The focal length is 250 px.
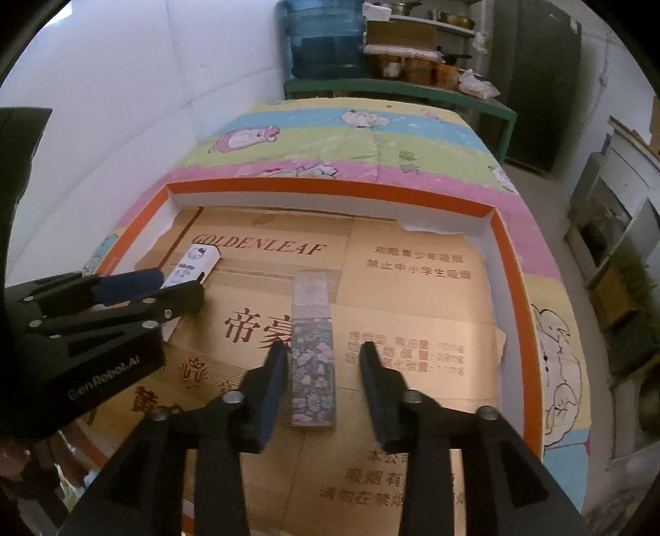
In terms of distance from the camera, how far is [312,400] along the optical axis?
10.1 cm

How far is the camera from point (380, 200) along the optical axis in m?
0.182

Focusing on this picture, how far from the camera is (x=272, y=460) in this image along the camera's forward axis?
0.100 m

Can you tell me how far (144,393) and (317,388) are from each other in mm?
112

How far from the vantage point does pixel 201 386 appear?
121 mm

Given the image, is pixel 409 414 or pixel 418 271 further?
pixel 418 271

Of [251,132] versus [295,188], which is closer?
[295,188]

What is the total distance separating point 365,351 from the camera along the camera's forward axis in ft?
0.371

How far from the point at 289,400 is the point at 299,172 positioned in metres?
0.215

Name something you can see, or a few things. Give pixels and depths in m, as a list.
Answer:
- flowered box (312,351): 0.113 m

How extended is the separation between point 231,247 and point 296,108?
412 millimetres

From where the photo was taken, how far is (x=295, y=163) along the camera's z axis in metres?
0.264

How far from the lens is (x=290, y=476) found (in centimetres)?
9.5

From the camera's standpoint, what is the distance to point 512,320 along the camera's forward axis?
11.9 centimetres

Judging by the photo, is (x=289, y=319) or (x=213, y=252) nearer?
(x=289, y=319)

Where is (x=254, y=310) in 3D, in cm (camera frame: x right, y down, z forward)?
(-4.2, 1.7, 14.7)

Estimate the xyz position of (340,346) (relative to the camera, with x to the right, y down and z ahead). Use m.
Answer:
(0.008, 0.034, 0.131)

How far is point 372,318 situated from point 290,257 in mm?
70
